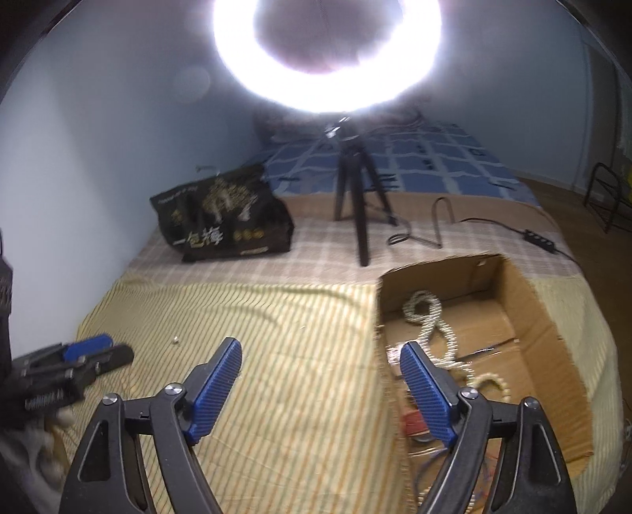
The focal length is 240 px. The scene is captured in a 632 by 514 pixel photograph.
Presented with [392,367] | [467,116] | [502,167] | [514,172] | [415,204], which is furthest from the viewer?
[514,172]

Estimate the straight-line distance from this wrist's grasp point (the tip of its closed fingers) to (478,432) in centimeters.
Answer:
9.3

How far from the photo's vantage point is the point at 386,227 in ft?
1.306

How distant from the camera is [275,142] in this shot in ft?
3.311

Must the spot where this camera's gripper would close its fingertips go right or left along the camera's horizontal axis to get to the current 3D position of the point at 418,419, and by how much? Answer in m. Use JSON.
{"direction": "right", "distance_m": 0.071}

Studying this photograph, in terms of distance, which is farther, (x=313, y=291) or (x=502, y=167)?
(x=502, y=167)

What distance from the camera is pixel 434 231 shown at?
1.200 feet

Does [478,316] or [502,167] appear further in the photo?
[502,167]

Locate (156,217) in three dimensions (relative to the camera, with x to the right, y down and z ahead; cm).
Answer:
(-44.9, -16.0, 55.4)

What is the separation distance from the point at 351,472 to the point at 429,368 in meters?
0.153

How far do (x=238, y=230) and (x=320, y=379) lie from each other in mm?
258

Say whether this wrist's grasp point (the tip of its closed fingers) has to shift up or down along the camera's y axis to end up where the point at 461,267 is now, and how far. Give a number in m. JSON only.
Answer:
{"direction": "up", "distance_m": 0.045}

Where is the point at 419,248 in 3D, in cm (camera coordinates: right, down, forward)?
(15.4, -4.1, 34.7)

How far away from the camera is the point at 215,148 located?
0.747 m

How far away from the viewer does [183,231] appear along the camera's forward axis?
15.02 inches

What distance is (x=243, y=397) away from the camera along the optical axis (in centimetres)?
22.9

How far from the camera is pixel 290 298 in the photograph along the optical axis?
316 millimetres

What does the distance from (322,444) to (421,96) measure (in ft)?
3.638

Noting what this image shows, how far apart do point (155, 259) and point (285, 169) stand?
1.565 ft

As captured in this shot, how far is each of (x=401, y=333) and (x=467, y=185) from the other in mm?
479

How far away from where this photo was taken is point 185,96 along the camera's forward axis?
53.9 cm

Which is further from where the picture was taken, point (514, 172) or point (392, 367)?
point (514, 172)

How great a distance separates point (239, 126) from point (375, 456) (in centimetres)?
111.8

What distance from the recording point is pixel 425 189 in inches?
19.68

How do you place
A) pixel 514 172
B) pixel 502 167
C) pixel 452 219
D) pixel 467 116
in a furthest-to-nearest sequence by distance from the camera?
1. pixel 514 172
2. pixel 467 116
3. pixel 502 167
4. pixel 452 219

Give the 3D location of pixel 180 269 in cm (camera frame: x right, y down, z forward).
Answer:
(-26.4, -1.0, 41.2)

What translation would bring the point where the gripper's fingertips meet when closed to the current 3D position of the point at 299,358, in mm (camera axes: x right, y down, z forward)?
(-21, 54, 124)
